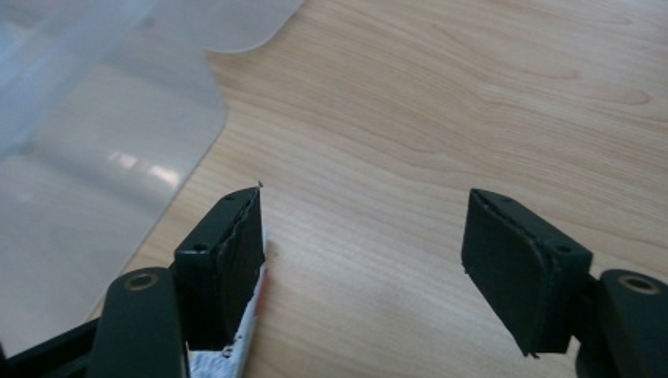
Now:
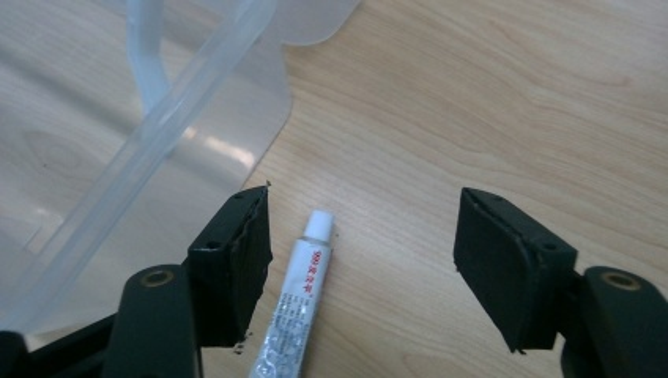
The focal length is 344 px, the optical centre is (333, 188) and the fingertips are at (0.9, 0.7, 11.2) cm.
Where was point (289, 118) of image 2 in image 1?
[222, 131]
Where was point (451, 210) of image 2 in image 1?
[405, 217]
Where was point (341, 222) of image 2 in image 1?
[280, 239]
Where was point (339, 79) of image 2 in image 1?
[277, 88]
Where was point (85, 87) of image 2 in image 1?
out of view
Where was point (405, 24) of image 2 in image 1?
[346, 31]
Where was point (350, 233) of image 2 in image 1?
[291, 251]
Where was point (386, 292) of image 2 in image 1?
[335, 317]
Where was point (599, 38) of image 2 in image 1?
[543, 35]
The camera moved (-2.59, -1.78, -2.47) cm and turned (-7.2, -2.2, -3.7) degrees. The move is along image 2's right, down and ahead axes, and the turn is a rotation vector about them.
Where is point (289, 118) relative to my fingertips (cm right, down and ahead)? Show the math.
Match in image 1: (222, 131)
Lens distortion: small
With the camera's turn undone = (222, 131) rotated by (7.2, 2.2, 3.7) degrees = (239, 79)
Shift in x = 239 − 289 = -50 px
Pixels from centre = 239 − 333 = -94 px
Depth = (focal length × move right − pixels from centre × move ahead) ÷ shift = (344 × (-2.59) − (-94) × (-2.47)) ÷ (-50) = (-890.96 − 232.18) ÷ (-50) = -1123.14 ÷ (-50) = 22.5 cm
Right of the camera = (x − centre x) × depth ÷ focal length = (289 − 333) × 22.5 ÷ 344 = -2.9 cm
Down from the camera = (y − centre y) × depth ÷ focal length = (118 − 188) × 22.5 ÷ 344 = -4.6 cm
From the fingertips = (right, down, depth) − fingertips = (-2.9, -4.6, 22.5) − (0.9, 0.7, 11.2) = (-3.8, -5.3, 11.3) cm
Is that point where the fingertips would close? no
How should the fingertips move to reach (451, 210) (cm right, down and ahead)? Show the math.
Match in image 1: (405, 217)
Lens distortion: small
With the camera's turn undone = (405, 217) rotated by (7.2, 2.2, 3.7) degrees = (418, 179)
Shift in x = 418 − 451 = -33 px
Pixels from centre = 418 − 333 = 85 px
Depth = (focal length × move right − pixels from centre × move ahead) ÷ shift = (344 × (-2.59) − 85 × (-2.47)) ÷ (-33) = (-890.96 − (-209.95)) ÷ (-33) = -681.01 ÷ (-33) = 20.6 cm
Right of the camera = (x − centre x) × depth ÷ focal length = (451 − 333) × 20.6 ÷ 344 = 7.1 cm
Down from the camera = (y − centre y) × depth ÷ focal length = (210 − 188) × 20.6 ÷ 344 = 1.3 cm
From the fingertips = (right, down, depth) − fingertips = (7.1, 1.3, 20.6) − (0.9, 0.7, 11.2) = (6.2, 0.6, 9.4) cm
Is that point where the fingertips would close? no
